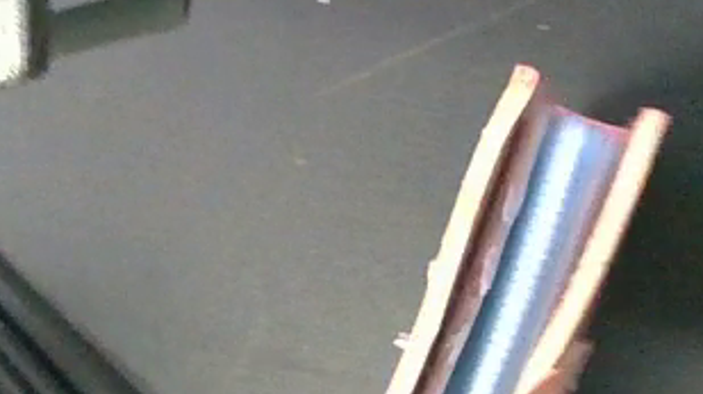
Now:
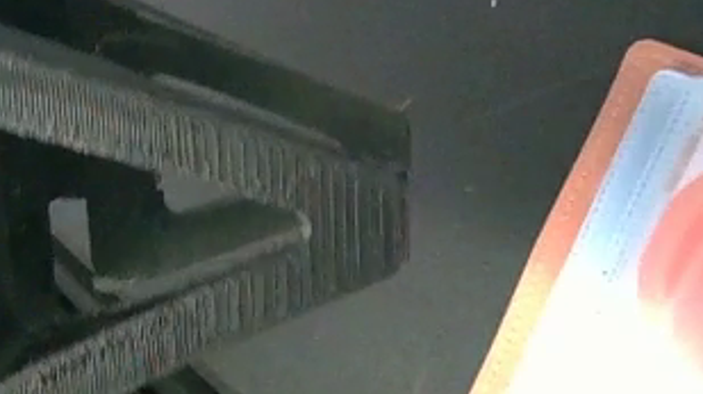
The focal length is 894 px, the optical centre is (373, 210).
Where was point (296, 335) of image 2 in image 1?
[161, 296]
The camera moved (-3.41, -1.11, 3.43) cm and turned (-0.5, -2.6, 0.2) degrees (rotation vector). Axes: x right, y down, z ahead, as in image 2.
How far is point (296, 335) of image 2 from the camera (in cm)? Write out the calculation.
In image 1: (161, 296)
Lens distortion: small
With the camera's turn undone = (161, 296) rotated by (0.5, 2.6, -0.2) degrees = (204, 288)
Parallax in x = 204 − 296 = -92 px
Pixels from centre = 204 − 373 = -169 px
Depth = (focal length × move right − pixels from centre × move ahead) / parallax = (894 × (-3.41) − (-169) × 3.43) / (-92) = (-3048.54 − (-579.67)) / (-92) = -2468.87 / (-92) = 26.8 cm
